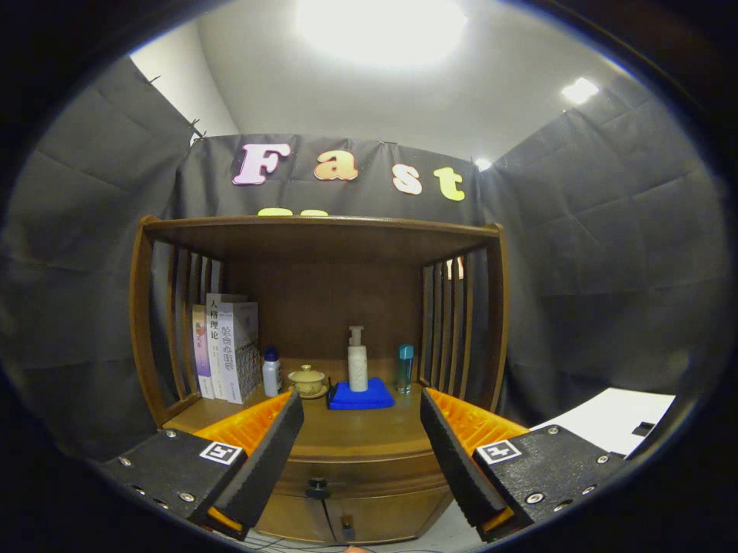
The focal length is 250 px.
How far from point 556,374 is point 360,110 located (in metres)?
3.023

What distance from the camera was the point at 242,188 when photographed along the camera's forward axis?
43.24 inches

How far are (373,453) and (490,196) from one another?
60.23 inches

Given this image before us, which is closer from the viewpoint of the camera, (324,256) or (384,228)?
(384,228)

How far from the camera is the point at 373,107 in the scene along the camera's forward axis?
212.1 cm

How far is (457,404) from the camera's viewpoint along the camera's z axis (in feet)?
0.388

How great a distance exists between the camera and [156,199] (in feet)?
2.604

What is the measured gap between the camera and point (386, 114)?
2.161 meters

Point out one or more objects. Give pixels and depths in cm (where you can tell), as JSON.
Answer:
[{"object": "countertop", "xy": [354, 434], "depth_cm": 34.9}, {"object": "brown wooden cabinet", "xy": [323, 253]}, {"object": "blue cap", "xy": [272, 353], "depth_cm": 48.5}, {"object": "blue cloth", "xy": [362, 399], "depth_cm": 46.9}, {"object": "small dark knob", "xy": [320, 485]}, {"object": "white pump bottle", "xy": [358, 359], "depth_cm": 53.9}]

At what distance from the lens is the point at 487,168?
1.402m

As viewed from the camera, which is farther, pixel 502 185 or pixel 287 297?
pixel 502 185

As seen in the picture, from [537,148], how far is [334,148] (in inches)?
45.23

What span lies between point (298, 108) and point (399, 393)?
10.130 feet

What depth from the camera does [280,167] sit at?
1173mm

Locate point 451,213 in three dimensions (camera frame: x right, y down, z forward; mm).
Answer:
(458, -405, 1305)

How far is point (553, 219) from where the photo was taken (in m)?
0.900

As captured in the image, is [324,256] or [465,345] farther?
[324,256]

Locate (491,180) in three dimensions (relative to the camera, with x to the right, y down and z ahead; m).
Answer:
(0.761, -0.685, 1.325)
